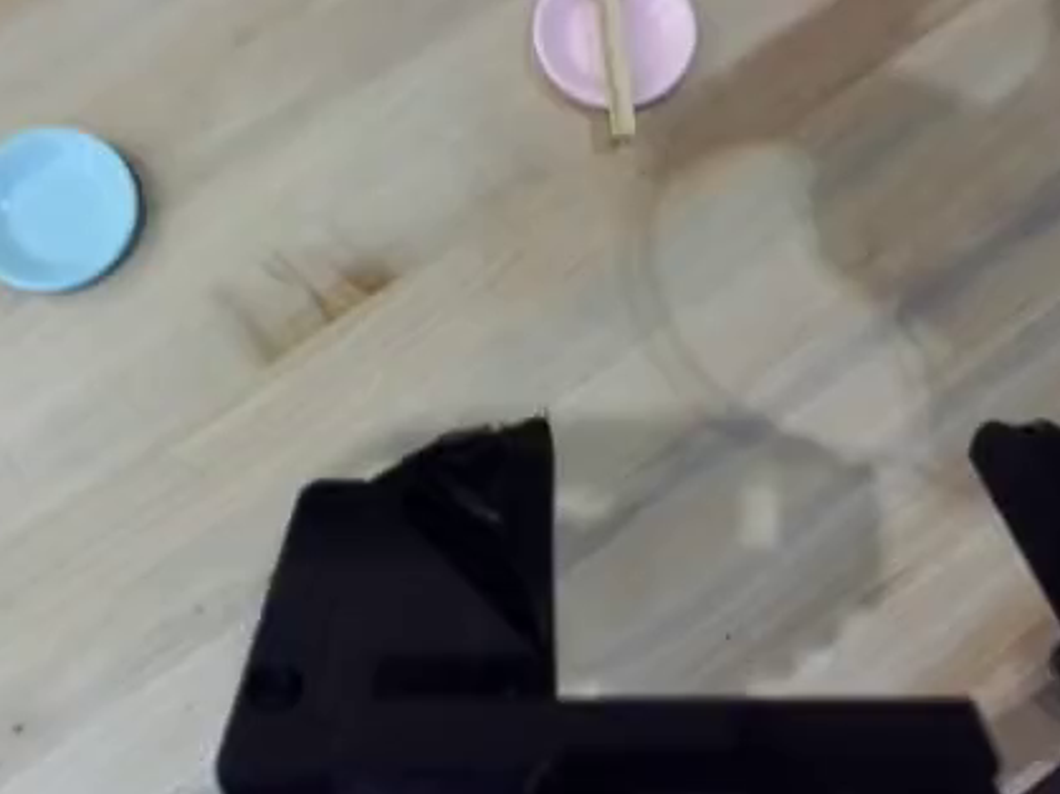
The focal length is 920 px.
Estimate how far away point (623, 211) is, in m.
0.446
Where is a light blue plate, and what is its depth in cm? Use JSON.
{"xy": [54, 201], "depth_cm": 43.2}
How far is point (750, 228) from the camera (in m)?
0.447
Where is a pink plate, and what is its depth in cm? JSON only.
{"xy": [661, 24], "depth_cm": 45.3}
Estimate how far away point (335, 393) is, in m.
0.430
